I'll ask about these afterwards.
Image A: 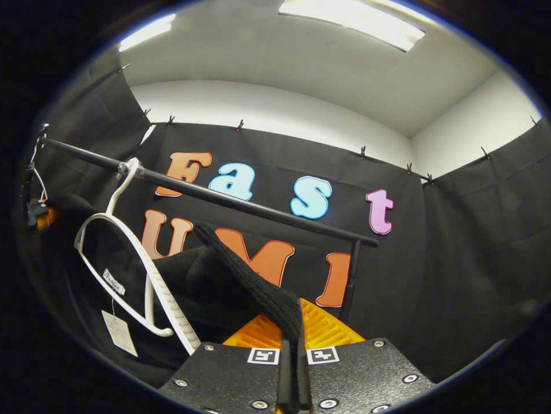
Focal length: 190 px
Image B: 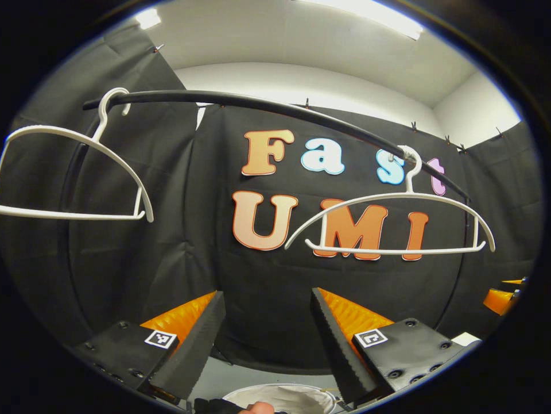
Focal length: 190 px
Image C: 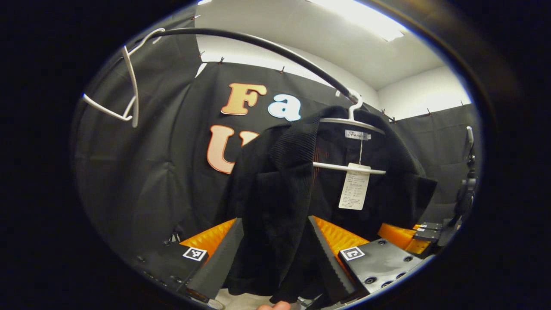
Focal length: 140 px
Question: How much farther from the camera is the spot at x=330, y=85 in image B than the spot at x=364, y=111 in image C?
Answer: 0.910 meters.

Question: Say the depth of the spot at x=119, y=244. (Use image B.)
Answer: ~0.517 meters.

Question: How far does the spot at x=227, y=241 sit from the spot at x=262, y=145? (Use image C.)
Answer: ~0.209 meters.

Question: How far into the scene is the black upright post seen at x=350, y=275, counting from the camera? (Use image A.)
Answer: ~0.287 meters.

